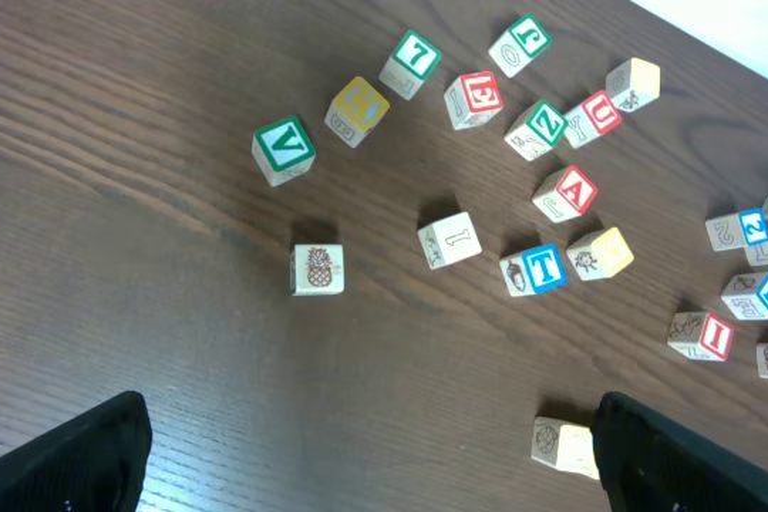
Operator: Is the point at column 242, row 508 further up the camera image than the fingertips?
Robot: No
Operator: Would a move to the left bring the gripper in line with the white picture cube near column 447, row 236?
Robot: No
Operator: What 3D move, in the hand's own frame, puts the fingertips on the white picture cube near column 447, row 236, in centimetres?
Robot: 5.4 cm right, then 5.4 cm down, then 21.8 cm forward
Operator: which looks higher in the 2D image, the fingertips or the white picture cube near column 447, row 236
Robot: The white picture cube near column 447, row 236
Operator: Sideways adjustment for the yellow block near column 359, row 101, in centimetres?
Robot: 0.5 cm left
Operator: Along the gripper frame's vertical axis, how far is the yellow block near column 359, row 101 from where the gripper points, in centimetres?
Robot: 2.9 cm up
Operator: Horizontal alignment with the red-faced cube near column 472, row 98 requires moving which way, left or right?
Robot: Right
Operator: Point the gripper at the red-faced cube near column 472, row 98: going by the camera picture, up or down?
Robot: Up
